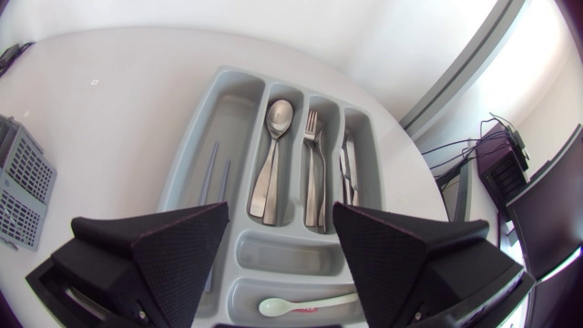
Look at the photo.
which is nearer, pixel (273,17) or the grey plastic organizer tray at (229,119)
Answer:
the grey plastic organizer tray at (229,119)
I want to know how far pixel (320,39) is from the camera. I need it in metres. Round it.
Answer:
around 0.53m
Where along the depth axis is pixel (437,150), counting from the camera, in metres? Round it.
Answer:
around 0.79m
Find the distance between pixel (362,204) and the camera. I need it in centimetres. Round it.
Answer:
around 30cm
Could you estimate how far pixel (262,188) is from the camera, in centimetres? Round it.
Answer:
around 28cm
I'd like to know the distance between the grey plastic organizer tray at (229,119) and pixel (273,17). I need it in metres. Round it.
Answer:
around 0.35m
